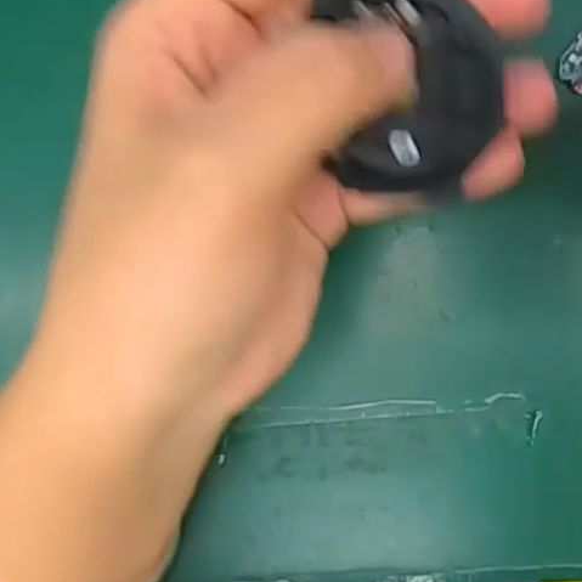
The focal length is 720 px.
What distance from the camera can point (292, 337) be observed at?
7.31 inches

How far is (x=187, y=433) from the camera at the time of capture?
0.18m

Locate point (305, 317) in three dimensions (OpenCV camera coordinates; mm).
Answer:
(5, 7, 190)

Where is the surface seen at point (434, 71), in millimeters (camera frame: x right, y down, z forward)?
(31, -47, 152)

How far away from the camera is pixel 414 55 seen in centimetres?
15.0

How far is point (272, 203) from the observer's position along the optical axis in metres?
0.14

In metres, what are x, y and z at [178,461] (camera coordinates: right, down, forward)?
(-0.027, 0.043, 0.187)

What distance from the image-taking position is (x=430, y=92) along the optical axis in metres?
0.16

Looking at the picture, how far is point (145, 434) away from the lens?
0.537ft

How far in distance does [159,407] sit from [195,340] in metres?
0.02

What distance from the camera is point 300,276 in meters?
0.19

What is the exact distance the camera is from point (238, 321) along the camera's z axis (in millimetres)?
155

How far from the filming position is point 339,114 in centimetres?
13.4
